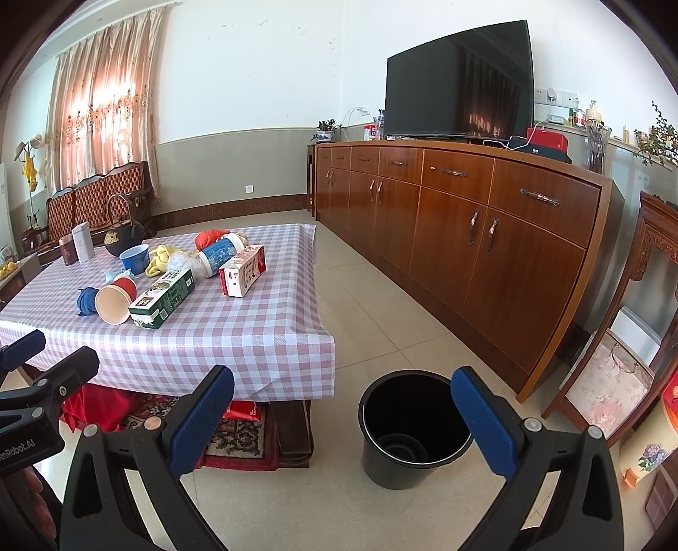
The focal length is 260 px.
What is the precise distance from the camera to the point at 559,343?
563 mm

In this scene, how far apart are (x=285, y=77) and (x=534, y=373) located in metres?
3.220

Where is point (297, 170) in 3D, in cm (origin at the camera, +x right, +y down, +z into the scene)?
(-50.3, -138.3, 268.9)

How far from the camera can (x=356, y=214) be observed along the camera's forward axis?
1.707 meters

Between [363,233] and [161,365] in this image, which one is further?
[363,233]

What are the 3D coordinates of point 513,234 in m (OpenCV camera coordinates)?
(0.546, -0.185, 0.682)

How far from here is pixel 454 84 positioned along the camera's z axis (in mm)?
938

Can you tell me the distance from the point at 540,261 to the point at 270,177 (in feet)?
8.934

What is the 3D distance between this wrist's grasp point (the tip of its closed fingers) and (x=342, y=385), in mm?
735

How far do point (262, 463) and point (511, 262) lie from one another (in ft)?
2.966

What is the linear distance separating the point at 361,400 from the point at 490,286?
0.633 m

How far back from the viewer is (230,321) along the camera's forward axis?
13.54 inches

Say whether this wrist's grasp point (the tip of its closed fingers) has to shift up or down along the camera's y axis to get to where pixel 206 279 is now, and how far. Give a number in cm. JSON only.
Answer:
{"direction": "up", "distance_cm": 6.1}

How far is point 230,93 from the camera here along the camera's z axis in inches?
77.41

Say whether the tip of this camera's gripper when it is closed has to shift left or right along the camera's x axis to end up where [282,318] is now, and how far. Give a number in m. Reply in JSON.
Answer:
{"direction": "left", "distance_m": 0.083}

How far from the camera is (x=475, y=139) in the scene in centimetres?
99.0

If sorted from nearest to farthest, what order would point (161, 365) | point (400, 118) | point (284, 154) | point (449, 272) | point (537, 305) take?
point (161, 365) < point (537, 305) < point (449, 272) < point (400, 118) < point (284, 154)

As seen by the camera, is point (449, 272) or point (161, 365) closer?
point (161, 365)

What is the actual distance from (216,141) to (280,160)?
764 mm

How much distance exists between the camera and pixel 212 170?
2339 mm

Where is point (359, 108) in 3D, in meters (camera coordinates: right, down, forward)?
(0.170, -1.799, 2.087)

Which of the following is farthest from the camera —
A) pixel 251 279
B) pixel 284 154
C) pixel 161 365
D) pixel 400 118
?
pixel 284 154

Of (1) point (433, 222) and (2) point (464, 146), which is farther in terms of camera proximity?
(1) point (433, 222)

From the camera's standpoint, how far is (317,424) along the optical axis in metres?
0.678

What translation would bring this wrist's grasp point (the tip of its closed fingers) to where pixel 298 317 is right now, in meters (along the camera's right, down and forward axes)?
(-0.063, 0.000, 0.238)

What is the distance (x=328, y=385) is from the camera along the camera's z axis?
1.238 ft

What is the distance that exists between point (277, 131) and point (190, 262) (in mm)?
2616
